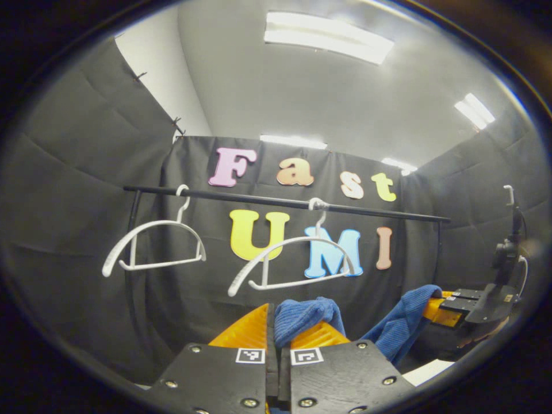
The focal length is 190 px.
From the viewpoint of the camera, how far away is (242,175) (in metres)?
1.155

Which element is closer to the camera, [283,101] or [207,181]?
[207,181]

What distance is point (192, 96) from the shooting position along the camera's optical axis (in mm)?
1689

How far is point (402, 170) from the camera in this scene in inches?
44.28

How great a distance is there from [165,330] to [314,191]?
1.303m

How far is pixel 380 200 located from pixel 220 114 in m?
2.544

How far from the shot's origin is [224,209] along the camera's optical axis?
1.041 meters

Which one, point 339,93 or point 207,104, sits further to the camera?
point 207,104

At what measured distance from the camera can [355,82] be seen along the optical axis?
1.516m

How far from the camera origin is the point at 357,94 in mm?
1680

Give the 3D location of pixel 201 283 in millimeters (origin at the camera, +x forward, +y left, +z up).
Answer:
(801, 375, -436)

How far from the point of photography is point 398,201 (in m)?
1.041

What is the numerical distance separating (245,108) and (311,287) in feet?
8.518

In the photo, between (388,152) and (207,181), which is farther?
(388,152)

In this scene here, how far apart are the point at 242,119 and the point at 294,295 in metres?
2.744

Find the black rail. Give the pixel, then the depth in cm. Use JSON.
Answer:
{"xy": [278, 203], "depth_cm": 39.6}

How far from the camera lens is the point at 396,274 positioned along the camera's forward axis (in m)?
0.864

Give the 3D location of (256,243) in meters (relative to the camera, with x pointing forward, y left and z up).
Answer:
(0.981, 0.105, -0.227)
